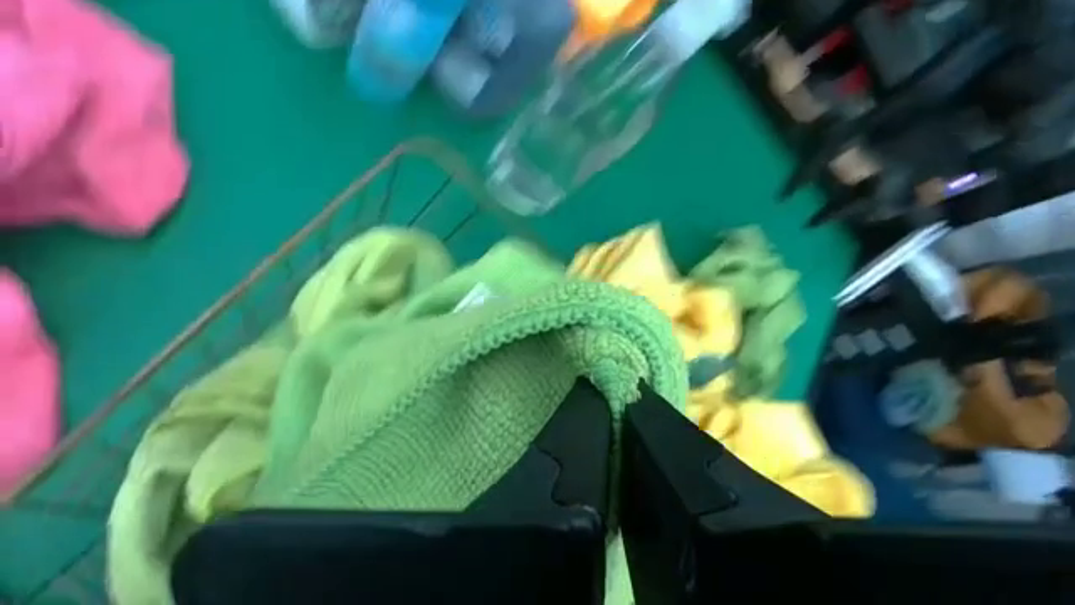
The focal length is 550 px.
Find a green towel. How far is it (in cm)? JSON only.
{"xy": [744, 269], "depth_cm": 54.6}
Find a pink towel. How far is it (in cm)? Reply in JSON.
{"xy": [91, 152], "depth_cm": 30.1}
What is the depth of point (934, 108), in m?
0.49
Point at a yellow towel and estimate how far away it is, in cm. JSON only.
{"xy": [766, 431], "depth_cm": 43.1}
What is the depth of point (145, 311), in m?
0.34
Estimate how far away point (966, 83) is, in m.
0.48
